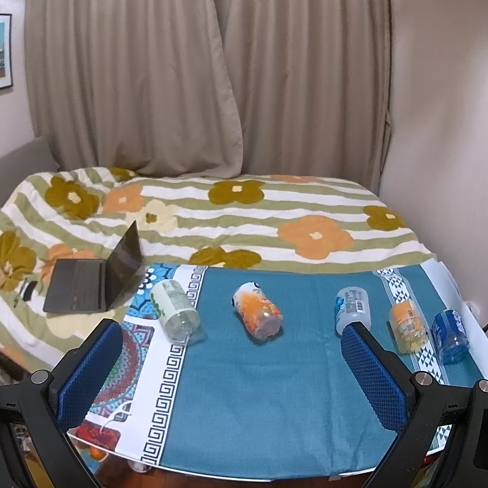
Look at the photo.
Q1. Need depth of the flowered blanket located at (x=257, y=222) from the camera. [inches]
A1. 41

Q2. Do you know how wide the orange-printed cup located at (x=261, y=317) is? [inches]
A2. 2

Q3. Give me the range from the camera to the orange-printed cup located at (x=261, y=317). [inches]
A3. 15

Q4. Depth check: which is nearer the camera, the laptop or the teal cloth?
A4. teal cloth

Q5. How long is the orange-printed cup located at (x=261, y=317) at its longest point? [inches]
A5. 4

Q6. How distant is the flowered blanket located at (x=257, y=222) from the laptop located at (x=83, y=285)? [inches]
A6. 28

